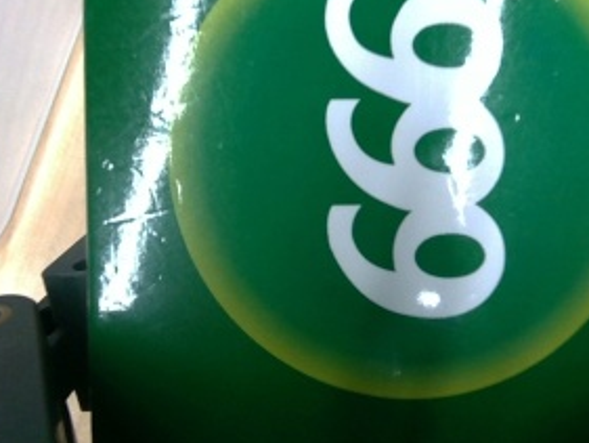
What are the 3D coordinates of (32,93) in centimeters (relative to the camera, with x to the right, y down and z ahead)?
(-9.4, -4.6, 17.4)

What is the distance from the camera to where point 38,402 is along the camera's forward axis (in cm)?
5.7

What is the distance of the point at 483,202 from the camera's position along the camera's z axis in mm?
63

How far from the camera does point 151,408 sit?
0.226ft

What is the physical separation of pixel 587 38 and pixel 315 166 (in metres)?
0.043

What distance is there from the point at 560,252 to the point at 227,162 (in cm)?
5.0

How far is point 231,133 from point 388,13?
2.8 cm

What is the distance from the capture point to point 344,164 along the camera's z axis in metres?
0.065

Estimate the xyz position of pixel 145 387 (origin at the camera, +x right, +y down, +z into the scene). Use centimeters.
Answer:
(-2.1, 2.4, 6.9)

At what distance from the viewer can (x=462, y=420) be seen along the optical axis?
63mm

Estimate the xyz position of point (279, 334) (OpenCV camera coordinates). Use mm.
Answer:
(-2, 16, 66)

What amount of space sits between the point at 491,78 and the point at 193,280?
2.04 inches

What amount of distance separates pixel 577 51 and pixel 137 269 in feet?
0.232

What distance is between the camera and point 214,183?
67mm

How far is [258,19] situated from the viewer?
0.065 metres

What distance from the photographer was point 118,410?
0.228 ft

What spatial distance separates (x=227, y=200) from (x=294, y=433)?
3.5 cm

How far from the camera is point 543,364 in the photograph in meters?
0.062
